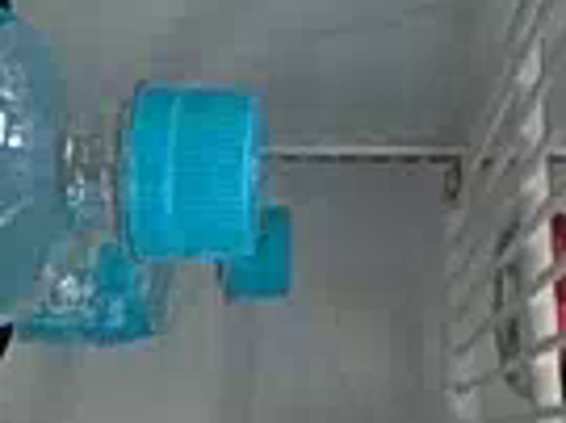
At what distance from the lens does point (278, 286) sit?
0.305 metres

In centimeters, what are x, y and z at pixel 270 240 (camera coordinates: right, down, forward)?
(-0.4, 0.9, 30.4)

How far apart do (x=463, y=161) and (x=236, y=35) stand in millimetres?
152

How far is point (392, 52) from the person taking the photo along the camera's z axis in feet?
1.080

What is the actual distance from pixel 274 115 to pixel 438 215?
4.44 inches

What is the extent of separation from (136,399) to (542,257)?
0.843 feet

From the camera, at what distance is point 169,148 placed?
157 mm

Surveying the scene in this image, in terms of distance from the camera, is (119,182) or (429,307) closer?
(119,182)

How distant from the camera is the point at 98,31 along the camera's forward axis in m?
0.318

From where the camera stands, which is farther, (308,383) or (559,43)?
(308,383)

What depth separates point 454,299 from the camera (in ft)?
1.403

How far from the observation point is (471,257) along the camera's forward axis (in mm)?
381

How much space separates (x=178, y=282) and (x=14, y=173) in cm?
30.9

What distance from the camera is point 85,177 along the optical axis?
168 mm

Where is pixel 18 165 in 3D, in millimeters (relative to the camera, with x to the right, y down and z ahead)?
(-45, -8, 156)

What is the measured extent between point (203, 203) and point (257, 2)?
15.1 cm

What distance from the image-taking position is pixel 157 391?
45.6 cm

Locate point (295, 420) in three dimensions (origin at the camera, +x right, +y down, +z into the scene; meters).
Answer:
(0.006, 0.102, 0.450)

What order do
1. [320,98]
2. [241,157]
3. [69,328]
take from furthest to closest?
[320,98] → [69,328] → [241,157]

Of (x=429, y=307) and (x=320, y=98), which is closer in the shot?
(x=320, y=98)

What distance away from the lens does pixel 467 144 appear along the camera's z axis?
16.76 inches

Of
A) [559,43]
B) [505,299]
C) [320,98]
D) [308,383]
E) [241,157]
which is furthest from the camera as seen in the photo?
[308,383]

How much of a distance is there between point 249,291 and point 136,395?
17.6 cm
